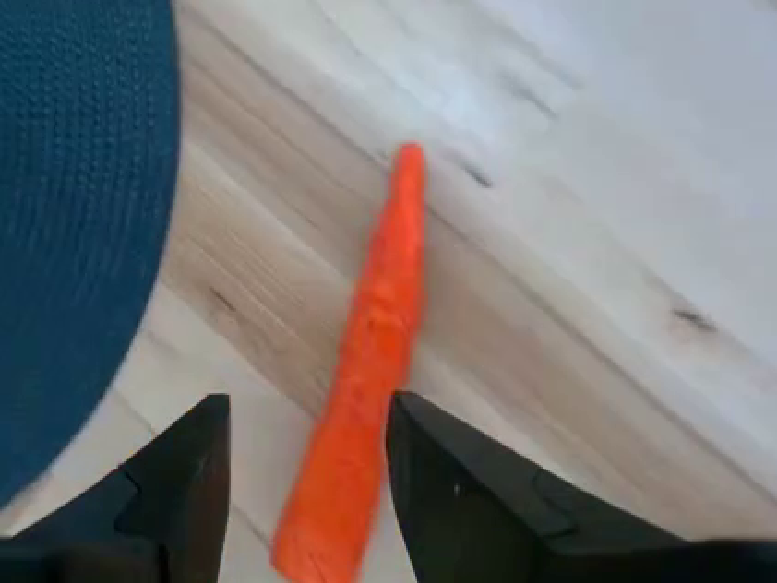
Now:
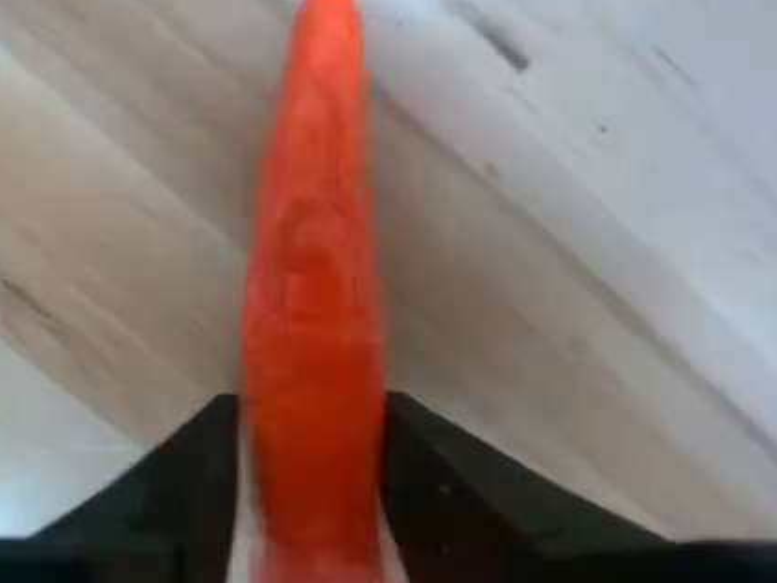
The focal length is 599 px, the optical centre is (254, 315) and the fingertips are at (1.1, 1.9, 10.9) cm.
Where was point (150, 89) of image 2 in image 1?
[303, 196]
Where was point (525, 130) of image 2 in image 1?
[492, 217]
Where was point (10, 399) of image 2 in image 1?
[209, 360]
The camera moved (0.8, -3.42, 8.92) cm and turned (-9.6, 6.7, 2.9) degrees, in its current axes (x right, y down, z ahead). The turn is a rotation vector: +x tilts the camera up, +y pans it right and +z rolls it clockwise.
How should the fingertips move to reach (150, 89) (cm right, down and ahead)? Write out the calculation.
In image 1: (303, 196)
Lens distortion: small
Corrected for the turn = (303, 196) rotated by (9.6, -6.7, -2.9) degrees = (224, 87)
Disparity in x = 224 - 150 = 74 px
Pixels from centre = 224 - 254 = -30 px
Depth = (focal length * move right - pixels from centre * move ahead) / disparity = (599 * 0.8 - (-30) * 8.92) / 74 = (479.2 - (-267.6)) / 74 = 746.8 / 74 = 10.1 cm
Right of the camera = (x - centre x) * depth / focal length = (150 - 254) * 10.1 / 599 = -1.8 cm
Down from the camera = (y - centre y) * depth / focal length = (89 - 315) * 10.1 / 599 = -3.8 cm
Offset = (right, down, depth) - fingertips = (-1.8, -3.8, 10.1) - (1.1, 1.9, 10.9) = (-2.9, -5.7, -0.8) cm
Between the fingers? no
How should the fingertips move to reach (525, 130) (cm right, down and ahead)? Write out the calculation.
In image 1: (492, 217)
Lens distortion: small
Corrected for the turn = (492, 217) rotated by (9.6, -6.7, -2.9) degrees = (415, 106)
Disparity in x = 415 - 525 = -110 px
Pixels from centre = 415 - 254 = 161 px
Depth = (focal length * move right - pixels from centre * move ahead) / disparity = (599 * 0.8 - 161 * 8.92) / (-110) = (479.2 - 1436.12) / (-110) = -956.92 / (-110) = 8.7 cm
Right of the camera = (x - centre x) * depth / focal length = (525 - 254) * 8.7 / 599 = 3.9 cm
Down from the camera = (y - centre y) * depth / focal length = (130 - 315) * 8.7 / 599 = -2.7 cm
Offset = (right, down, depth) - fingertips = (3.9, -2.7, 8.7) - (1.1, 1.9, 10.9) = (2.8, -4.6, -2.2) cm
Between the fingers? no
